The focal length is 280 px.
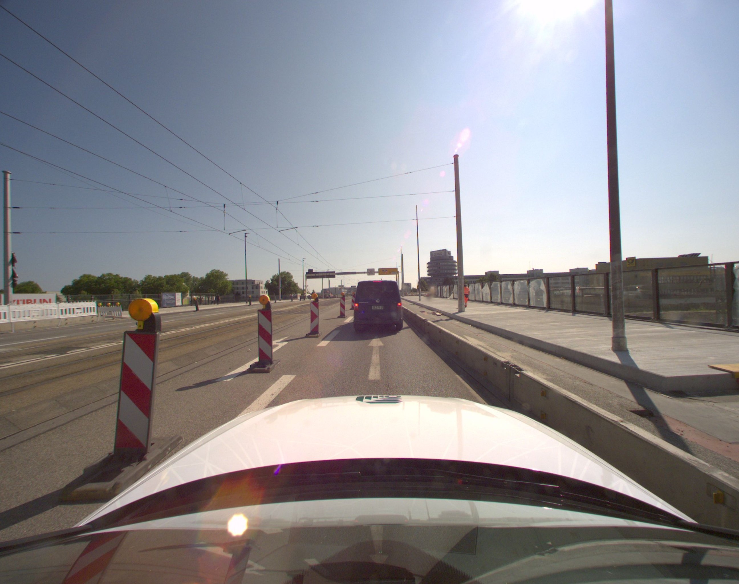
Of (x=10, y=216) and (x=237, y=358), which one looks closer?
(x=237, y=358)

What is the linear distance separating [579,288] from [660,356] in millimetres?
9438

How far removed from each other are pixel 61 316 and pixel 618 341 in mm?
26971

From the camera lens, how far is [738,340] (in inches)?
243

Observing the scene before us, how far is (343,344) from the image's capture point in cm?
800

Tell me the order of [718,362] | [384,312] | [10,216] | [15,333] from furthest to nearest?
[10,216] → [15,333] → [384,312] → [718,362]

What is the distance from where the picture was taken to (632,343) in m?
6.39

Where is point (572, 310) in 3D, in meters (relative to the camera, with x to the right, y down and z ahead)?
(9.71, 1.00, 13.61)

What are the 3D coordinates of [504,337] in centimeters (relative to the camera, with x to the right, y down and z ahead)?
(436, 156, 930)

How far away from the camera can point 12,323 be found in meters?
14.7

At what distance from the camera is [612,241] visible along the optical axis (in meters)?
6.01

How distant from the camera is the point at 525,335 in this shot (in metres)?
8.30

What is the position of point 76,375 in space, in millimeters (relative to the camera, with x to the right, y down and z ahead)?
(-5145, 1451, 4768)

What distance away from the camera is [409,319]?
560 inches

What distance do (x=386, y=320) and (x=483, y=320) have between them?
4.89 meters

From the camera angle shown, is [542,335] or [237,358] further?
[542,335]

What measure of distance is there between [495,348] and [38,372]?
31.3ft

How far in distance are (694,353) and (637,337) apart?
1.83 m

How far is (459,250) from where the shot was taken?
1714 cm

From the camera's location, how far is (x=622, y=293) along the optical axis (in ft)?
19.7

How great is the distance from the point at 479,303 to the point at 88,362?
2299cm

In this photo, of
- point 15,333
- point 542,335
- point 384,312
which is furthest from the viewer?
point 15,333

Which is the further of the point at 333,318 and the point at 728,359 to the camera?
the point at 333,318
